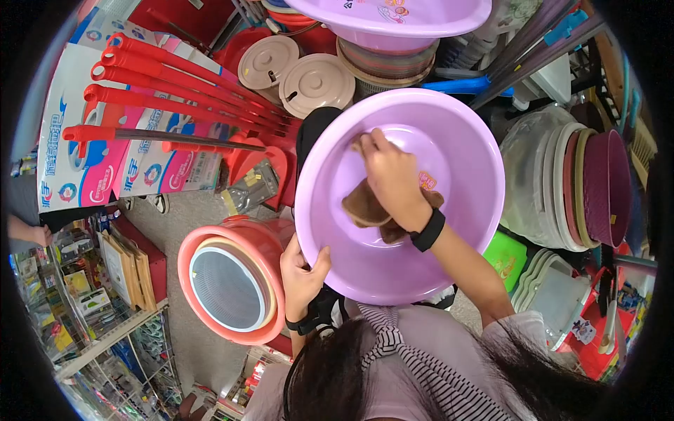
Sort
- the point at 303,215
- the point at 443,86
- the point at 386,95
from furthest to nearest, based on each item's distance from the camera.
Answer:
the point at 443,86 > the point at 303,215 > the point at 386,95

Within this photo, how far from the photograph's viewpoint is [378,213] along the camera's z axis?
354 mm

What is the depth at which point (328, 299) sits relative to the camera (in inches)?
13.03

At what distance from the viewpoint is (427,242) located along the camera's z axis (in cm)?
26.6

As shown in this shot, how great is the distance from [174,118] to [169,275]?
1006 mm

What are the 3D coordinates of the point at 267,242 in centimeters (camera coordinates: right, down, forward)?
(-17.8, 9.3, 54.8)

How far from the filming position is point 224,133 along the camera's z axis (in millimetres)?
795

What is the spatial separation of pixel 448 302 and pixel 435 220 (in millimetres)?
249

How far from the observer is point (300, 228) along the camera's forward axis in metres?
0.268

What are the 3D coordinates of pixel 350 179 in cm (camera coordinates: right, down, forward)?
(2.6, -5.0, 37.6)

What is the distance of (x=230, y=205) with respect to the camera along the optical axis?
0.833 metres

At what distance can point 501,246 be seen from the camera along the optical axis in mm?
527

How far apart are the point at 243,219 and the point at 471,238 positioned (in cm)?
54.8

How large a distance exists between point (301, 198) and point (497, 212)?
307 mm

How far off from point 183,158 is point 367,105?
63.4cm

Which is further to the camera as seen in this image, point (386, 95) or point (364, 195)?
point (364, 195)

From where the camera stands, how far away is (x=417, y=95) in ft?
0.707

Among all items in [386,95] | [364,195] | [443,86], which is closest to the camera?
[386,95]

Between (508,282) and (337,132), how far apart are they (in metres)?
0.755

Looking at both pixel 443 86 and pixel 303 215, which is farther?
pixel 443 86

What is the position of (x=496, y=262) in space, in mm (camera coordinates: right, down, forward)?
(524, 178, 537)

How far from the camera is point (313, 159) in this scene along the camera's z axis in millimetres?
240
